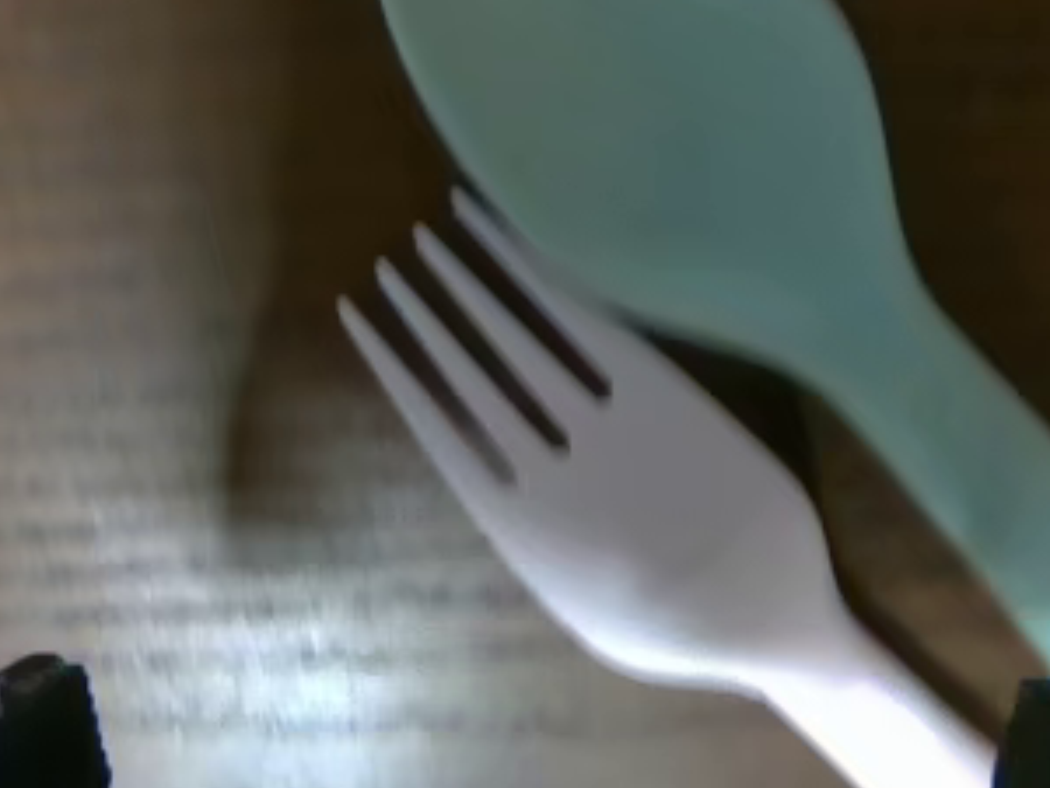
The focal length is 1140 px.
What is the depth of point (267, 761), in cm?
12.5
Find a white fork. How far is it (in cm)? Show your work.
Position in the image: (656, 530)
Endpoints: (623, 672), (804, 491)
Apparent size = √((804 − 623)² + (672 − 491)²) = 256 px
Actual size ≈ 2.5 cm
Distance from the camera = focal length × actual size / apparent size = 1140 × 2.5 / 256 = 11.1 cm
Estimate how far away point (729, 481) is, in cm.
10.9
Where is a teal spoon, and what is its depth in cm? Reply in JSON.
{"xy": [624, 40], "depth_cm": 9.9}
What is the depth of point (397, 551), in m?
0.118
